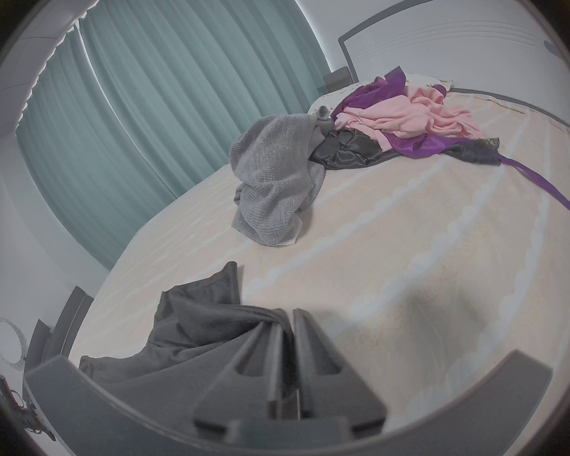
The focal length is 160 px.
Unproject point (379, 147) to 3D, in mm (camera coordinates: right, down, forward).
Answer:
(160, -137, 238)

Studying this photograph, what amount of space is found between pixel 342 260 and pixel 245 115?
1.375 m

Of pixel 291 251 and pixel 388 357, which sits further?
pixel 291 251

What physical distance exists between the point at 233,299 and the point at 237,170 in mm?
179

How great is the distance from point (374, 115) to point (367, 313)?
29.1 cm

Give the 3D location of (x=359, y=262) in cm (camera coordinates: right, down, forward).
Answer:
(6.5, 3.0, 13.5)

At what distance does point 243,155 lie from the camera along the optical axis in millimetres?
232

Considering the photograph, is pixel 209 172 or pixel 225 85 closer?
pixel 225 85

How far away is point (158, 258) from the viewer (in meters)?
0.363

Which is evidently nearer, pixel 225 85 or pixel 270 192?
pixel 270 192

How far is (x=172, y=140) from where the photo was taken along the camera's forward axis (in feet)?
3.488

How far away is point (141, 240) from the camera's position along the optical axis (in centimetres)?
70.5

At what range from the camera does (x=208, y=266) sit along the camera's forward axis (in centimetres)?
22.9

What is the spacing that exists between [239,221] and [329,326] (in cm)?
17.3

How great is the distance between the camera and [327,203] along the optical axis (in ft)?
0.712

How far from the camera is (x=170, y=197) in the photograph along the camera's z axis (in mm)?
1305

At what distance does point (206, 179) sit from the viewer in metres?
0.941

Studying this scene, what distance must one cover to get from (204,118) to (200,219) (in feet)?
3.660

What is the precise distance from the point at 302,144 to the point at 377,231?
18.0 centimetres

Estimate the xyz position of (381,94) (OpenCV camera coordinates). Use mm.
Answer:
(160, -220, 199)

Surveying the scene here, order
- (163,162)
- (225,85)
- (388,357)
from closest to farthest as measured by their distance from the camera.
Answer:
(388,357)
(225,85)
(163,162)

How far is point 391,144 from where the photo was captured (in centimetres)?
22.5

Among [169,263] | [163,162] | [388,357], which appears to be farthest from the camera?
[163,162]
